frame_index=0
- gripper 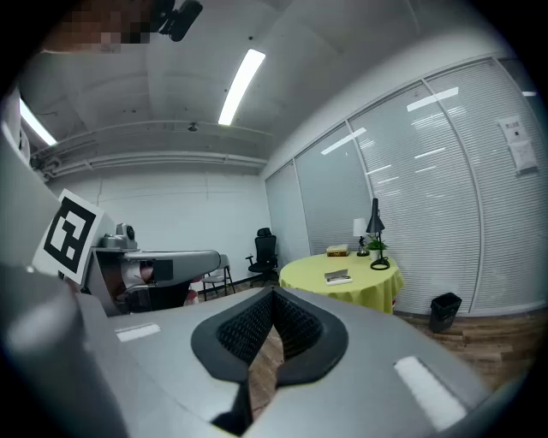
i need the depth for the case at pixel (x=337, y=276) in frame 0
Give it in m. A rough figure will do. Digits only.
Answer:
0.7
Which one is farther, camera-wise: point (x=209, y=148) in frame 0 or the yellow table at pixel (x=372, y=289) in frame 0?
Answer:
point (x=209, y=148) in frame 0
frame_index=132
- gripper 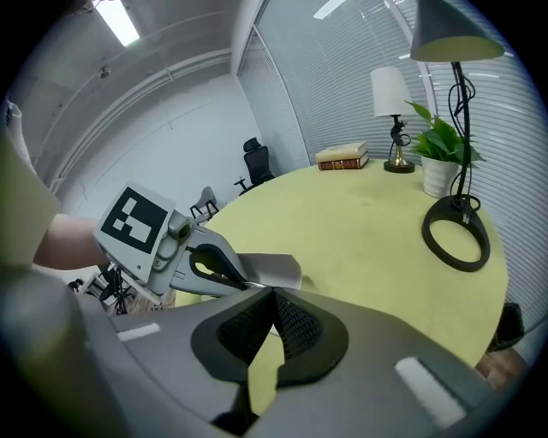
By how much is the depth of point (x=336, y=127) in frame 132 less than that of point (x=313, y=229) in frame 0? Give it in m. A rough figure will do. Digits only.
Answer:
1.2
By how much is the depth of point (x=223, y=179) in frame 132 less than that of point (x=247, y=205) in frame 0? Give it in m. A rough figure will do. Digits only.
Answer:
0.8
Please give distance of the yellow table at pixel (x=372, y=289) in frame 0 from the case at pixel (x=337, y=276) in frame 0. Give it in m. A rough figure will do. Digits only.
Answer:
0.2
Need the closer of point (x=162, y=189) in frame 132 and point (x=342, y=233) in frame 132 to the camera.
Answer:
point (x=342, y=233) in frame 132
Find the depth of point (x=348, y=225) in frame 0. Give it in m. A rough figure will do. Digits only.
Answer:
1.5
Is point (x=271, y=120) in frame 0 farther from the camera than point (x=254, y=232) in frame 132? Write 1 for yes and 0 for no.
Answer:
1
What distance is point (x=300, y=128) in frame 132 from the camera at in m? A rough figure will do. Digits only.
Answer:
1.1
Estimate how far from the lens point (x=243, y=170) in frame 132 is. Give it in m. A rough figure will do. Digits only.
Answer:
2.1
